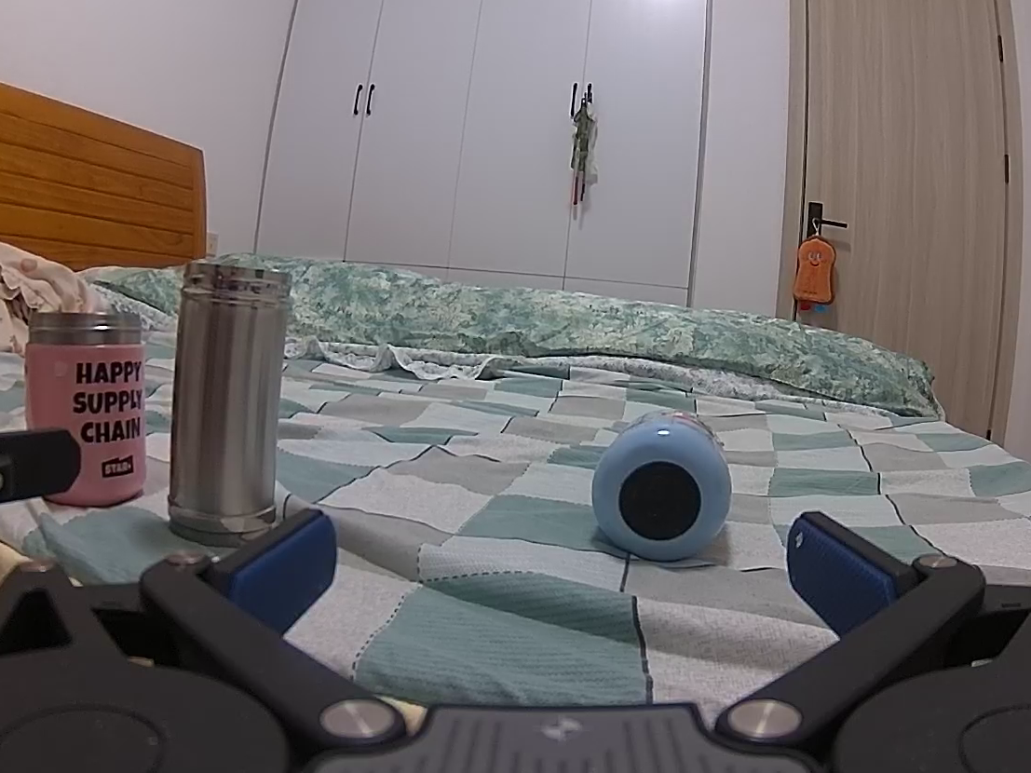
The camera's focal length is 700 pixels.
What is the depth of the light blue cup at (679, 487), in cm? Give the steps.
Physical span ≈ 7.8 cm
Opposite edges: (592, 487), (730, 487)
Span in pixels = 730 - 592 = 138 px
Depth = focal length · physical span / span in pixels = 700 · 7.8 / 138 = 39.6 cm
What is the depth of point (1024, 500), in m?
0.476
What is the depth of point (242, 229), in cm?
248.6
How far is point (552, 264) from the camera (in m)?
2.389
